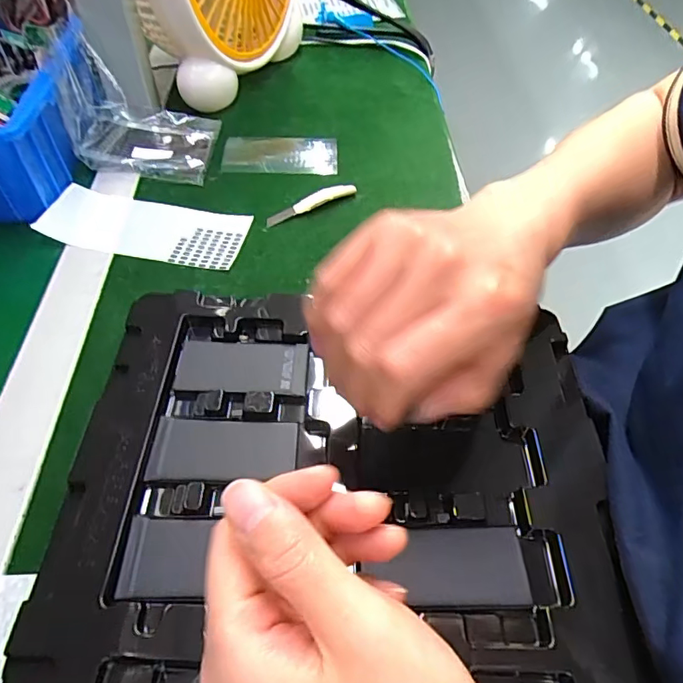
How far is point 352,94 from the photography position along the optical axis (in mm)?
558

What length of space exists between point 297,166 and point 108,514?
34.6 centimetres

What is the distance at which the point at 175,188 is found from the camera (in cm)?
45.1

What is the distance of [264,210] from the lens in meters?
0.44

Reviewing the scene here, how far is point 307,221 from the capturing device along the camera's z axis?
0.43 m

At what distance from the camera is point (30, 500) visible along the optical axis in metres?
0.28

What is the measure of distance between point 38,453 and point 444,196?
14.44 inches

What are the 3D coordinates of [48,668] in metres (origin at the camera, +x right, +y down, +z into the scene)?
(-0.119, 0.133, 0.205)

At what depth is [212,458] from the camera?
270 mm

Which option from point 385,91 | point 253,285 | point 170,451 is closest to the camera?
point 170,451

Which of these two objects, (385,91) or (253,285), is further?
(385,91)

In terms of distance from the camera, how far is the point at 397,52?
24.22 inches

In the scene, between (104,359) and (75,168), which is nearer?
(104,359)

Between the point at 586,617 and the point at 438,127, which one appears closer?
the point at 586,617

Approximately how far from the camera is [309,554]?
0.15 m

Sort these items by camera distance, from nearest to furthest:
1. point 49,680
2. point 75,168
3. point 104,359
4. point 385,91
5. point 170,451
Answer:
point 49,680 < point 170,451 < point 104,359 < point 75,168 < point 385,91

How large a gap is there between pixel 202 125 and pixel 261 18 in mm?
155

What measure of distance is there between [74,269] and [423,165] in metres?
0.32

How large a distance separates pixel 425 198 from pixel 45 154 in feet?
1.05

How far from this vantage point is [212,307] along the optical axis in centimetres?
32.8

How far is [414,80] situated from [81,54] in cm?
34.6

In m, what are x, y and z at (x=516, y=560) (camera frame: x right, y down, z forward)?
(0.083, 0.104, 0.241)

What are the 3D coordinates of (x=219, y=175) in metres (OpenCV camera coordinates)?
(-0.112, -0.152, 0.463)
